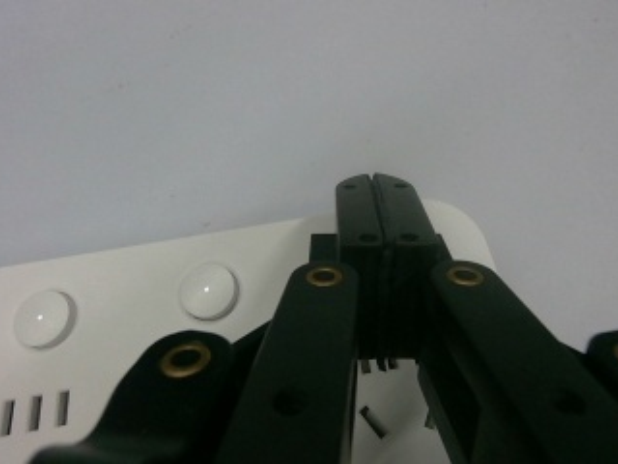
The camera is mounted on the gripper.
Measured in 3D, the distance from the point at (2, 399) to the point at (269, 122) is 0.120 meters.
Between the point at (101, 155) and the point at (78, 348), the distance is 0.090 meters.
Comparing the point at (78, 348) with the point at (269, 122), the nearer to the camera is the point at (78, 348).
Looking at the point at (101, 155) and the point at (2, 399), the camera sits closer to the point at (2, 399).
